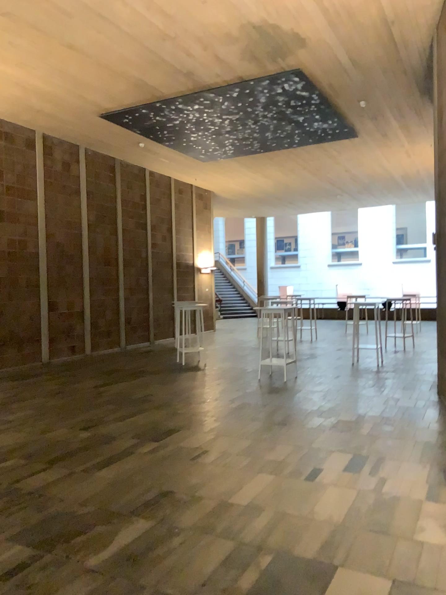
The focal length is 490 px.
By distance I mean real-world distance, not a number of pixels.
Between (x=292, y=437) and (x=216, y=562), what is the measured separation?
2.25m

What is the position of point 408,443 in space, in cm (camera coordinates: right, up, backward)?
(171, -137, -457)

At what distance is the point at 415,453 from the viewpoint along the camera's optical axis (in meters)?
4.36

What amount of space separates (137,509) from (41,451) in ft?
5.11

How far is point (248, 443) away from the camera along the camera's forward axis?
471 cm

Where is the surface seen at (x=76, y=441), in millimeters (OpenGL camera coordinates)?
(-1429, -1414, -4793)

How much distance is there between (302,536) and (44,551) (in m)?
1.53

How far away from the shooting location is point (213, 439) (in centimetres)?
486

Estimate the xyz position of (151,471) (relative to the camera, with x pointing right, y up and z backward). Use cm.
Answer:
(-60, -146, -409)

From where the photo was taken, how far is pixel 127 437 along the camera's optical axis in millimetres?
4941

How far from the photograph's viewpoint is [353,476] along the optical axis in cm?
391

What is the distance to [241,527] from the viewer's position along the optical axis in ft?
10.3

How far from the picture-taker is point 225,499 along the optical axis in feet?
11.6

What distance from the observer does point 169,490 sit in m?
3.71

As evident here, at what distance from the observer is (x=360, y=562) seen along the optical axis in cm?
271
